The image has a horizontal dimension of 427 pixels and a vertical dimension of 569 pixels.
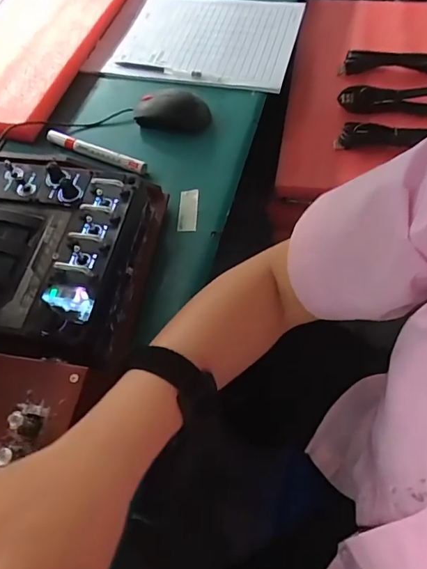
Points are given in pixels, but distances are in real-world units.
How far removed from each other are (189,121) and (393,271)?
1.213 ft

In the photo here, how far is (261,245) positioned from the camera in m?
0.679

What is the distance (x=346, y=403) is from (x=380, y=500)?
0.260 meters

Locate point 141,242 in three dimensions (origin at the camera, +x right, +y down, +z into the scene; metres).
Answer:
(-0.073, -0.044, 0.473)

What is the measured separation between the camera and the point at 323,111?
2.163 feet

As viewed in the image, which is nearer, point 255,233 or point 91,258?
point 91,258

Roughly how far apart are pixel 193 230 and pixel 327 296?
0.200 meters

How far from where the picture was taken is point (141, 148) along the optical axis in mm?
568

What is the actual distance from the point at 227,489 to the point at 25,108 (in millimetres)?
626

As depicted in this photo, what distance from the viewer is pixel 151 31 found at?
67.2 cm

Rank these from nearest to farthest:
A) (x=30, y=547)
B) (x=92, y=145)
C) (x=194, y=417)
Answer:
(x=30, y=547) < (x=194, y=417) < (x=92, y=145)

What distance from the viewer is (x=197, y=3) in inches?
28.19

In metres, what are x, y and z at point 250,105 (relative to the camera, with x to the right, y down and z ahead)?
(0.048, -0.232, 0.597)

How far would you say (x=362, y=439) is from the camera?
20.21 inches

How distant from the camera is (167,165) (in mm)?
559

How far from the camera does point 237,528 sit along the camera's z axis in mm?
725

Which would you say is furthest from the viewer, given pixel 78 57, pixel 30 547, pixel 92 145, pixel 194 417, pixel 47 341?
pixel 78 57

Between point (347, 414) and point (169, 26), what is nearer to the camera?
point (347, 414)

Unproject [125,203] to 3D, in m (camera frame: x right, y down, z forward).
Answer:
(-0.085, -0.079, 0.446)

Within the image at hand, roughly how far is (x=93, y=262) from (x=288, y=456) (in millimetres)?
526

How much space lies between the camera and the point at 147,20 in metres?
0.686

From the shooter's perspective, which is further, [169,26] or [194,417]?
[169,26]

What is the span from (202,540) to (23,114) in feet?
2.120
